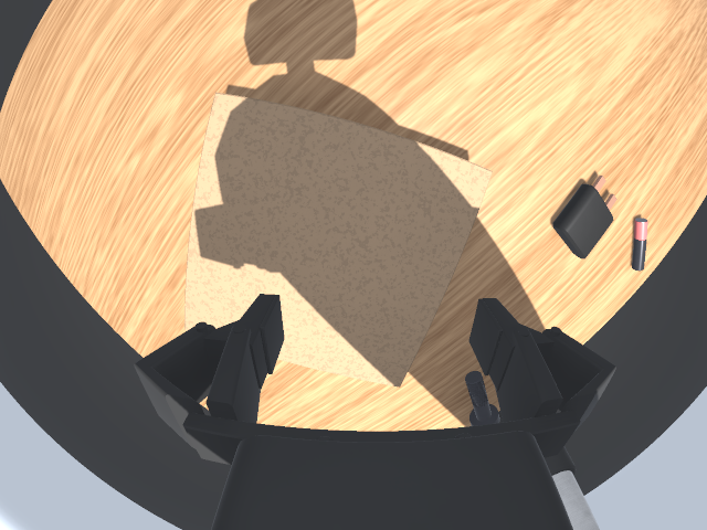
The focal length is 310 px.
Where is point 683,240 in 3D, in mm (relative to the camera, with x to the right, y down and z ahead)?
(2084, -157, 1155)

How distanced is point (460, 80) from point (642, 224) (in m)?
0.213

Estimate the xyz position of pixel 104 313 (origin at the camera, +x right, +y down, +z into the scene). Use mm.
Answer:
(-256, 49, 244)

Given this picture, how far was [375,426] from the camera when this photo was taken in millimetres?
288

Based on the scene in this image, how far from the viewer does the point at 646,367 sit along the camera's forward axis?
4.970ft

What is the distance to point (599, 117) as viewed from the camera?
177 mm

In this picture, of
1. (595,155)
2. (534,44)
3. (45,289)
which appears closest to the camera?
(534,44)

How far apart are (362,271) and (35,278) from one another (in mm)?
2358

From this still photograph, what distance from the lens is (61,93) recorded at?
0.537ft

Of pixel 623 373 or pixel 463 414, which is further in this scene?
pixel 623 373

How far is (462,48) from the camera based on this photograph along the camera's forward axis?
0.547 ft

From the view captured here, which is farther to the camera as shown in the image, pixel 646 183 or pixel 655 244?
pixel 655 244

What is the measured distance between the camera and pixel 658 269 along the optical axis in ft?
4.029

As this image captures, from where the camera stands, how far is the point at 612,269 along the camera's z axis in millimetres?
225

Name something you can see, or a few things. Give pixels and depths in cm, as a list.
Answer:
- box [327,233]: 17.4 cm
- plug [584,219]: 18.9 cm
- bolt [479,401]: 24.8 cm
- battery [640,243]: 20.3 cm

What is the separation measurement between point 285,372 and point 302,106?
217 mm

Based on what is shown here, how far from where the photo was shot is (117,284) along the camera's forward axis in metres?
0.232

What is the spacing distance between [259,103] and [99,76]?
6.99 inches
